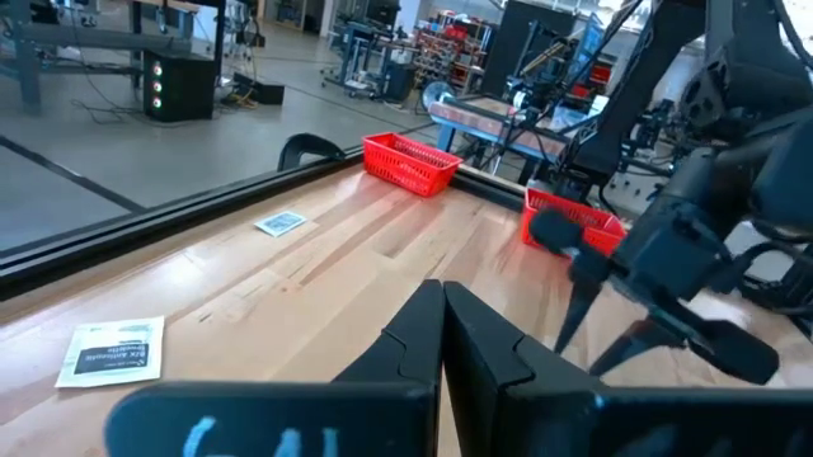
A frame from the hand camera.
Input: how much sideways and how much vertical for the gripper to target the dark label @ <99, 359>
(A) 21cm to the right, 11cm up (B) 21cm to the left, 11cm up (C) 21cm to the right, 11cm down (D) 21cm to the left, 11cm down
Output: (D) 21cm to the left, 11cm down
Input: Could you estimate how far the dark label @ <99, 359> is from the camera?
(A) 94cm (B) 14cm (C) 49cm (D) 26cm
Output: (D) 26cm
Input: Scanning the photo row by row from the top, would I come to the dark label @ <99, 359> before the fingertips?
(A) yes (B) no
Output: (B) no
